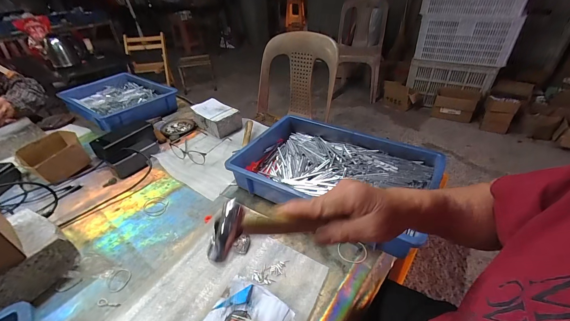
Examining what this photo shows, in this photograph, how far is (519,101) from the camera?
135.0 centimetres

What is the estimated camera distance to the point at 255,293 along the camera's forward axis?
0.382 m

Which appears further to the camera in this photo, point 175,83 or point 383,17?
point 175,83

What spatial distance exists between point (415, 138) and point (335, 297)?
1.371 meters

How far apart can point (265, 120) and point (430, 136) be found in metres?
1.024

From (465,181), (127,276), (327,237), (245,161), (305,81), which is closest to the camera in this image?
(327,237)

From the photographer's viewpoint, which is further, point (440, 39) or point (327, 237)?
point (440, 39)

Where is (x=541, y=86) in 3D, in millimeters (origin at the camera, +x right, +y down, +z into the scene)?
(1456, -421, 1450)

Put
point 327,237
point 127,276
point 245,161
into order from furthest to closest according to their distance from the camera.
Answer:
point 245,161, point 127,276, point 327,237

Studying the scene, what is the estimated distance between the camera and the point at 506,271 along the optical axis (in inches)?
9.63

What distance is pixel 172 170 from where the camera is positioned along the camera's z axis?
2.228 feet

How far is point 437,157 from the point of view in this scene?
0.557 metres

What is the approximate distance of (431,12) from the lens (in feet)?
4.559

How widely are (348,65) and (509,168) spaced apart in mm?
1087

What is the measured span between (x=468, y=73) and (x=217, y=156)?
5.119ft

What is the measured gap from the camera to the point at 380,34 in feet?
6.197

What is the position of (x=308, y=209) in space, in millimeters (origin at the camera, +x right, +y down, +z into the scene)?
(21, 44, 228)

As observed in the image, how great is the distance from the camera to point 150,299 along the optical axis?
40.7cm

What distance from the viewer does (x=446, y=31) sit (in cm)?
143.4

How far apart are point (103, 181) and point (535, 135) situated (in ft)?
6.376

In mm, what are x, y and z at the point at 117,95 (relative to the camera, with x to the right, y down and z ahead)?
(-666, -258, 1015)

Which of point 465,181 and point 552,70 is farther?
point 552,70

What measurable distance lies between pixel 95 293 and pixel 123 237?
11.2cm
